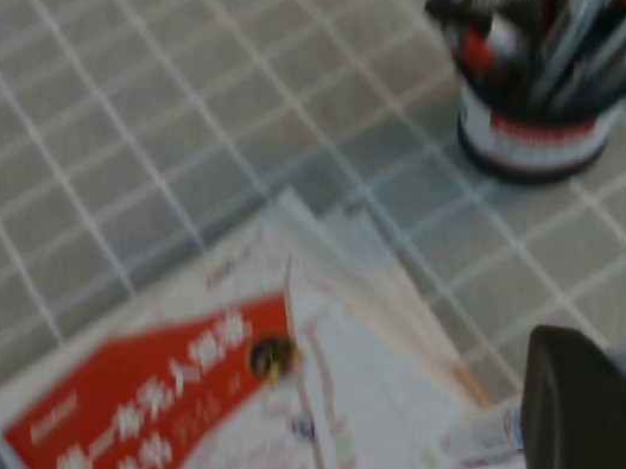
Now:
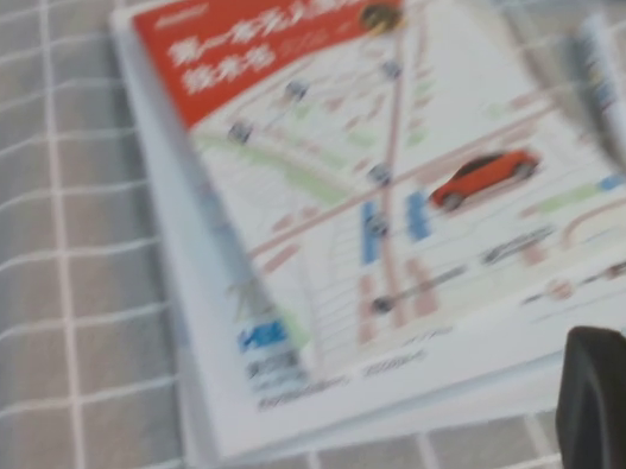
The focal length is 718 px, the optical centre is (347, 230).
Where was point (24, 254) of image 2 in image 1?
out of view
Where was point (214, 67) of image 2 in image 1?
out of view
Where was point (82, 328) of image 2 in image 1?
out of view
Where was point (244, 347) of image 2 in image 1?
out of view
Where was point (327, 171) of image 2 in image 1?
out of view
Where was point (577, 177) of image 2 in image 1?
out of view
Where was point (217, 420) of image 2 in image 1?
out of view
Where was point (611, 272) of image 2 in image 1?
out of view
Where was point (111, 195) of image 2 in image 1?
out of view
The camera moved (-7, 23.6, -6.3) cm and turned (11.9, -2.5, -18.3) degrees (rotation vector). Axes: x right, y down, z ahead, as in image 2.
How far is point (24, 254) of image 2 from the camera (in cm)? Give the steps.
Match in image 1: out of view, so can't triangulate
Depth ≈ 35.5 cm
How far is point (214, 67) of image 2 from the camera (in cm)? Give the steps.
Match in image 1: out of view, so can't triangulate
Depth ≈ 38.3 cm
